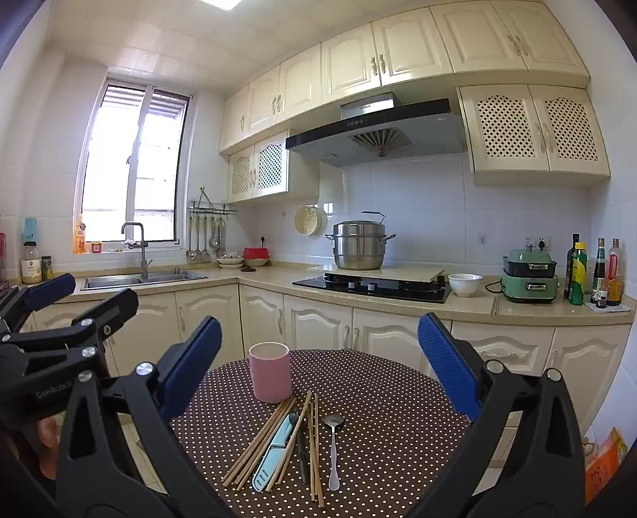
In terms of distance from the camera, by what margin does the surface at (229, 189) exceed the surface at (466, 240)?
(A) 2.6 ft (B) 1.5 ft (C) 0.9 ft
(A) 2.6 ft
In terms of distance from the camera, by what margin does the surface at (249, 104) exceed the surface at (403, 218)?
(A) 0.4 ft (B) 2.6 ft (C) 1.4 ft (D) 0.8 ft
(D) 0.8 ft
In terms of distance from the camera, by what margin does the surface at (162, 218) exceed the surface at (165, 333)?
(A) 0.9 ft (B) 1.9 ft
(B) 1.9 ft
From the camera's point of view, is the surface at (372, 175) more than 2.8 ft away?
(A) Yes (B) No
(A) Yes
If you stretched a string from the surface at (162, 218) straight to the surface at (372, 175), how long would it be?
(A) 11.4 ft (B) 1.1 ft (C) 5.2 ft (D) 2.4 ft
(C) 5.2 ft
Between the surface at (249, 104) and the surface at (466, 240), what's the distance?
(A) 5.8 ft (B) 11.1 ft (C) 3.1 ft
(A) 5.8 ft
